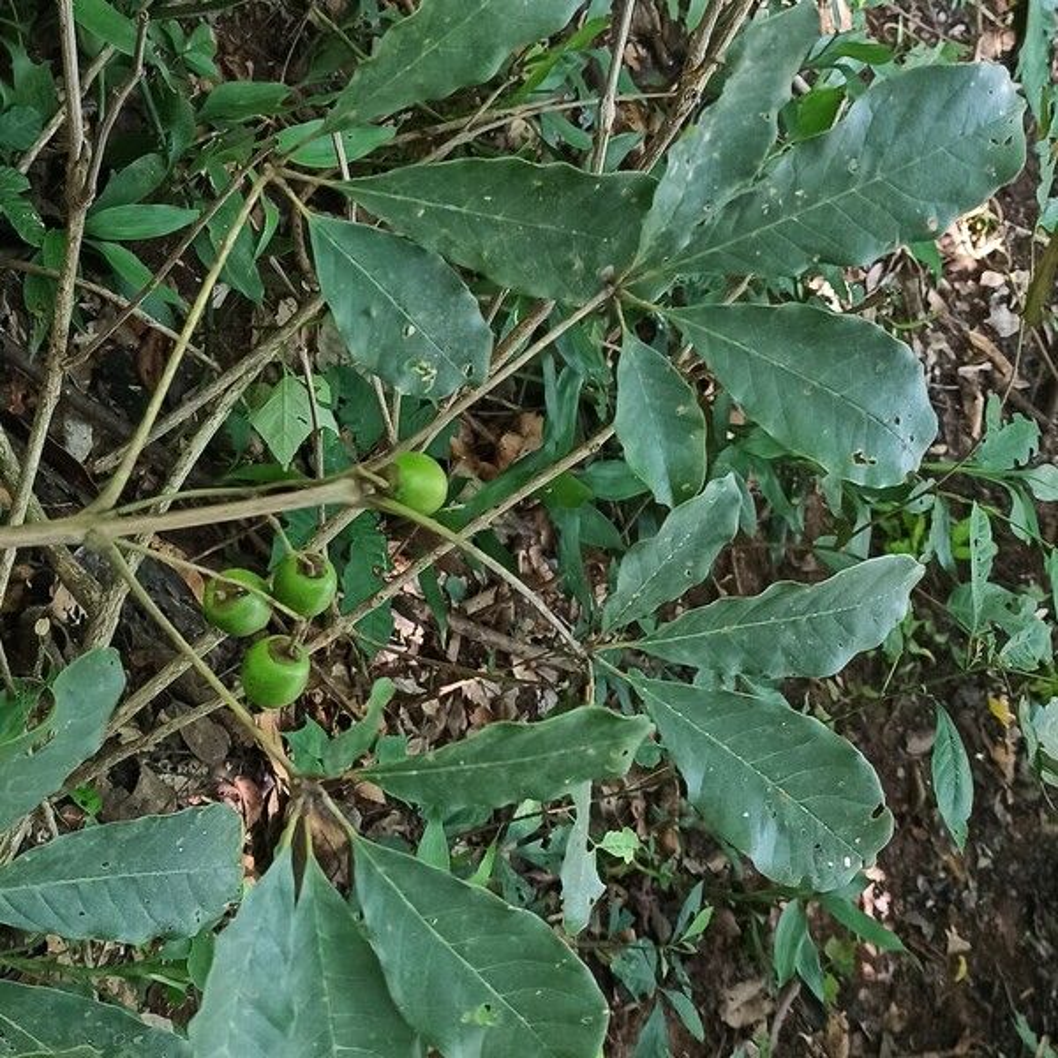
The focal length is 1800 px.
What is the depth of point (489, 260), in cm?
53.6
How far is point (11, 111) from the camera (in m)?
0.791
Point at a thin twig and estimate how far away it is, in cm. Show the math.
Pixel: (335, 628)
Edge pixels: (71, 782), (610, 432)
Size in the image = √((610 - 71)² + (782 - 432)²) = 643 px
Physical size ≈ 26.6 cm
Distance = focal length × physical size / size in the image = 1800 × 26.6 / 643 = 74.5 cm
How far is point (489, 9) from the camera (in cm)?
51.0
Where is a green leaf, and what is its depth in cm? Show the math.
Pixel: (871, 177)
Edge pixels: (667, 272), (1020, 99)
Size in the image = √((1020 - 667)² + (272 - 99)²) = 393 px
Physical size ≈ 11.6 cm
Distance = focal length × physical size / size in the image = 1800 × 11.6 / 393 = 53.1 cm
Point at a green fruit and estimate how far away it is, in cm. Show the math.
Pixel: (275, 672)
Edge pixels: (258, 707), (290, 637)
Size in the image = √((290 - 258)² + (707 - 637)²) = 77 px
Physical size ≈ 2.5 cm
Distance = focal length × physical size / size in the image = 1800 × 2.5 / 77 = 58.4 cm
